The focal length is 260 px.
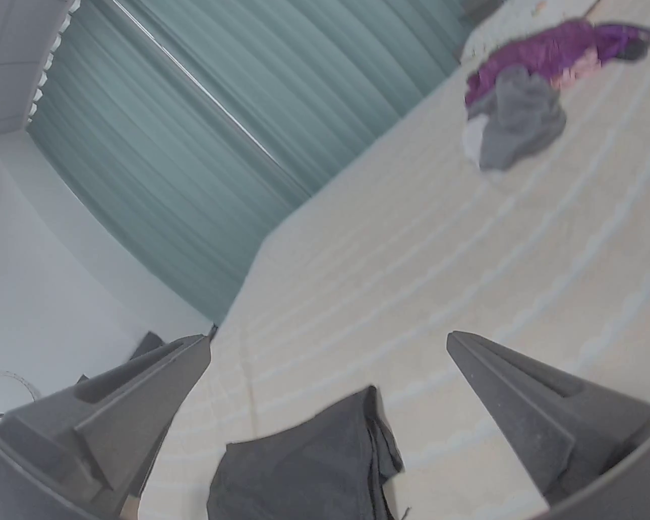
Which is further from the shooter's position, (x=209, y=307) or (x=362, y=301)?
(x=209, y=307)

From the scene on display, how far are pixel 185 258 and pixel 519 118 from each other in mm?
2360

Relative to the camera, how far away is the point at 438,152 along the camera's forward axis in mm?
618

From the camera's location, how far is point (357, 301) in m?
0.49

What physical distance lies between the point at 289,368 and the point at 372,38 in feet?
5.41

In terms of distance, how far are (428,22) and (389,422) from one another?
1.84 metres

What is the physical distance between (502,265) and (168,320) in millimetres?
2492

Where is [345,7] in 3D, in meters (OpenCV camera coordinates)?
(0.126, -1.413, 1.052)

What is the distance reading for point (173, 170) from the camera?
1.67m

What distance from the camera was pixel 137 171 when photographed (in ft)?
5.52

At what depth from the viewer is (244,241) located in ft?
6.49

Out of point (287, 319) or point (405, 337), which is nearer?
point (405, 337)

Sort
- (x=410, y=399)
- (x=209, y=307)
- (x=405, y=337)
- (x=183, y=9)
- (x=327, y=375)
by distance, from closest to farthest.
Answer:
(x=410, y=399) < (x=405, y=337) < (x=327, y=375) < (x=183, y=9) < (x=209, y=307)

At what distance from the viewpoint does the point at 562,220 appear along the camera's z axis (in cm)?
25.4

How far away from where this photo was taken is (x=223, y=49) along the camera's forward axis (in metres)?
1.19

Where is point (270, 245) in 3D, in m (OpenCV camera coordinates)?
(-0.293, -0.074, 1.384)

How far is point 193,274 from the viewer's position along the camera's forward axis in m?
2.20

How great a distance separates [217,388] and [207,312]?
2.02 meters

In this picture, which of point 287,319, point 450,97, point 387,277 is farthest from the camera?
point 450,97

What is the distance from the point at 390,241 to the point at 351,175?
69.8 centimetres

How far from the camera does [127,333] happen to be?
2036 mm

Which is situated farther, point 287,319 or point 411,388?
point 287,319

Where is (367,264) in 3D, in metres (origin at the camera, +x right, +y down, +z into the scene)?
(0.090, 0.010, 0.549)
